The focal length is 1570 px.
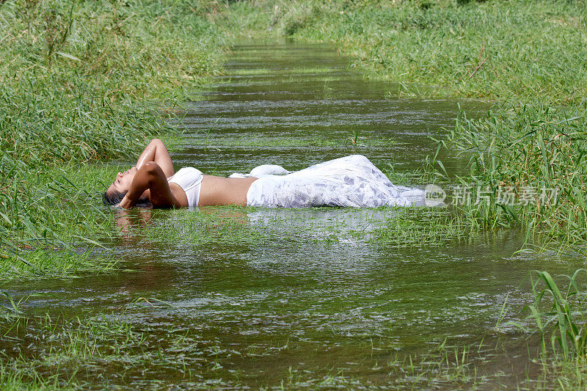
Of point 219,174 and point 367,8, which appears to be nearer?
point 219,174

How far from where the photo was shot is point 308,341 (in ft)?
23.1

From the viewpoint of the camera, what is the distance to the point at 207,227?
11.3 m

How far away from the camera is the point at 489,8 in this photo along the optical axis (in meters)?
46.8

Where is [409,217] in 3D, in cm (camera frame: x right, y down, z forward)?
(84, 16, 1146)

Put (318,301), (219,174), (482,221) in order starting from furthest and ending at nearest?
1. (219,174)
2. (482,221)
3. (318,301)

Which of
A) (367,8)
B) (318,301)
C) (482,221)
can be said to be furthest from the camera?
(367,8)

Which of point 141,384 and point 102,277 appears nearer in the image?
point 141,384

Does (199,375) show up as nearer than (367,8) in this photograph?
Yes

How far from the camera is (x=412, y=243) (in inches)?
401

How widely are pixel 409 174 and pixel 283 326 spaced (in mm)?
6904

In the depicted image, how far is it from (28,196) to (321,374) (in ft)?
15.4

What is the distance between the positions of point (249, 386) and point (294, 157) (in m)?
9.94

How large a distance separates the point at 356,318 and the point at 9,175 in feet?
13.7

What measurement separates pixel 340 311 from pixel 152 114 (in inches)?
538

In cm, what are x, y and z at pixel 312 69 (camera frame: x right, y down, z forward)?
(43, -279, 3478)

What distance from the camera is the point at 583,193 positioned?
34.5ft

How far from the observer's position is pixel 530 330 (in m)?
7.13

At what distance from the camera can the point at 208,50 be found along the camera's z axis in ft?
126

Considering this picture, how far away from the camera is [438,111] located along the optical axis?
21.9 metres

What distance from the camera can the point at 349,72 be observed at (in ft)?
109

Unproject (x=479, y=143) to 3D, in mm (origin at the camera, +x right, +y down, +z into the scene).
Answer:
(1612, -451, 13617)

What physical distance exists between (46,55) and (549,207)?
12.2 metres
